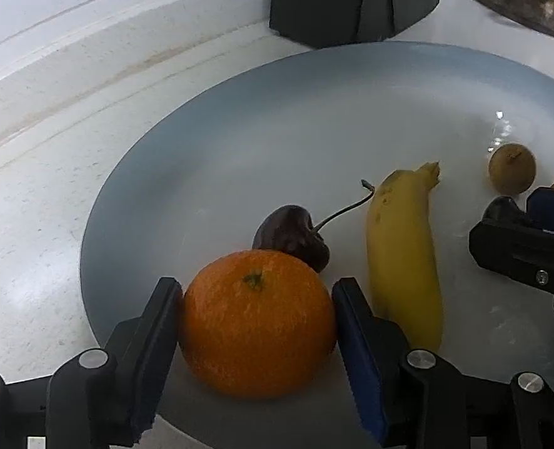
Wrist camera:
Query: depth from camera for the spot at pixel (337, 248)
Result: 0.156 m, roughly.
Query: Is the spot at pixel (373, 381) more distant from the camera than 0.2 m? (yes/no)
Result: no
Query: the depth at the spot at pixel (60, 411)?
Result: Depth: 0.059 m.
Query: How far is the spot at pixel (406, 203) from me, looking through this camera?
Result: The spot at pixel (406, 203) sits about 0.135 m away.
